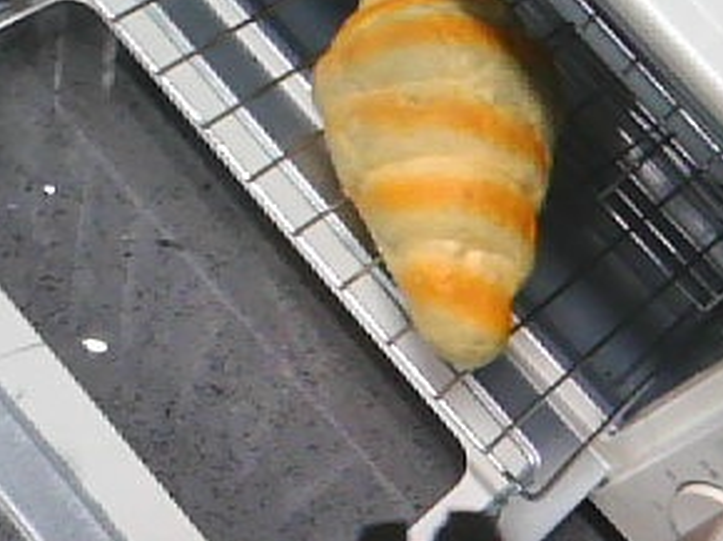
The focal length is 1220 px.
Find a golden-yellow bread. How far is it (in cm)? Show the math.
Location: (430, 86)
Opposite edges: (351, 198), (548, 94)
Span in pixels = sqrt((548 - 351)^2 + (198 - 94)^2) = 223 px
Actual span ≈ 7.1 cm
Distance = focal length * actual span / span in pixels = 1220 * 7.1 / 223 = 38.8 cm
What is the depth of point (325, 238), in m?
0.43
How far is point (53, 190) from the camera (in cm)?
44.2
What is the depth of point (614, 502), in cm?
42.4
